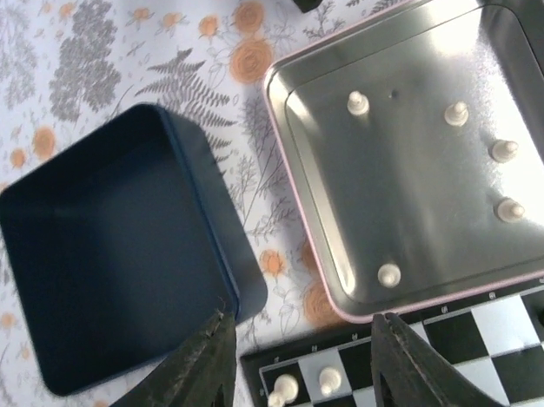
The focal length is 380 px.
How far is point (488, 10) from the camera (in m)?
0.270
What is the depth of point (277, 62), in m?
0.257
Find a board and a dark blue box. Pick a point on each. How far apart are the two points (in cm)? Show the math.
Board: at (490, 327), depth ≈ 24.6 cm
Dark blue box: at (108, 251), depth ≈ 35.6 cm
Offset across the image ≈ 30.8 cm
Depth offset = 35.6 − 24.6 = 11.0 cm
Total distance = √(offset across the image² + depth offset²) = √(30.8² + 11.0²) = 32.7 cm
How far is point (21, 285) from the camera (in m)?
0.309
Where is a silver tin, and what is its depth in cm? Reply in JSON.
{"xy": [429, 216], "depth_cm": 27.2}
